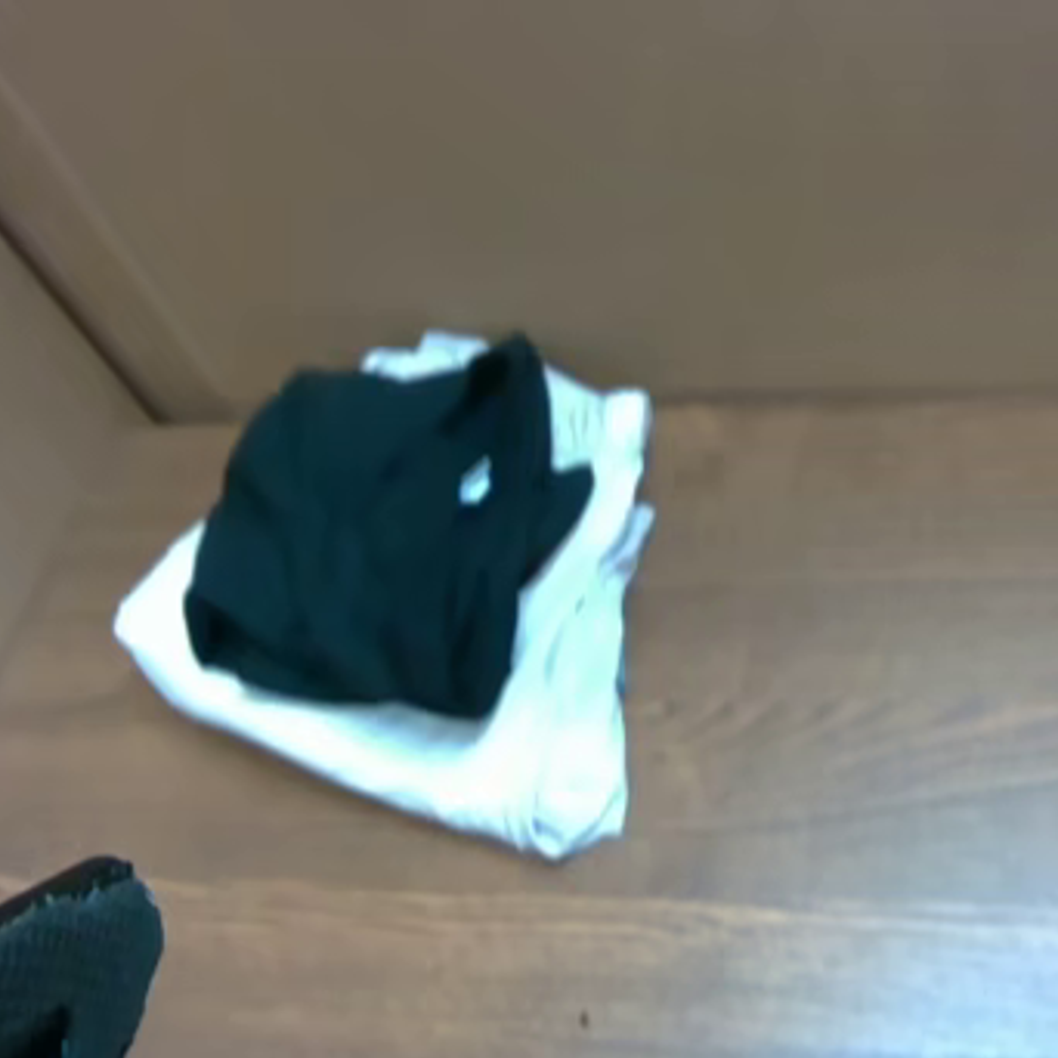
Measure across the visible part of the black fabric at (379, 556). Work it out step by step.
Actual size ≈ 21.1 cm
Endpoints: (326, 701), (446, 376)
Size in pixels = √((446 − 326)² + (701 − 376)²) = 346 px
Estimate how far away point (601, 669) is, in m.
0.573
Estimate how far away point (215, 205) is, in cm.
63.8
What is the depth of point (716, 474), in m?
0.721
